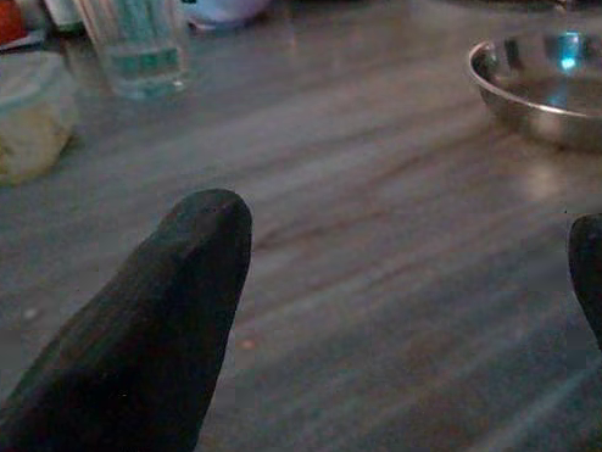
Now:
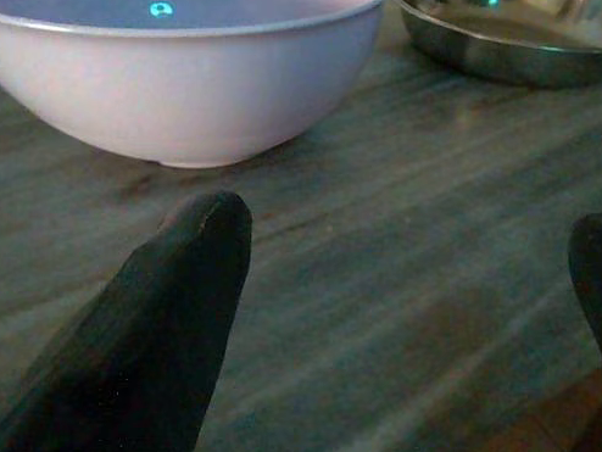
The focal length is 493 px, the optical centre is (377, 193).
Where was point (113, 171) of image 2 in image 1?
hidden
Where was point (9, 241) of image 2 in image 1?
hidden
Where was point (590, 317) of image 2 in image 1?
on the gripper
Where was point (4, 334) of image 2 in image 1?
hidden
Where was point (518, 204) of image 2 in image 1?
out of view
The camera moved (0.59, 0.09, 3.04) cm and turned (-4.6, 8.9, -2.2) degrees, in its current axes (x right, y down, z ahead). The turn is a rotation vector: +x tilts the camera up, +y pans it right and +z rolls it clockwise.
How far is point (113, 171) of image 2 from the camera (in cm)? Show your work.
In image 1: hidden, so can't triangulate
Depth by eye ≈ 18.7 cm
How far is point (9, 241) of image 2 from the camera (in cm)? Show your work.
In image 1: hidden, so can't triangulate
Depth by eye ≈ 15.4 cm
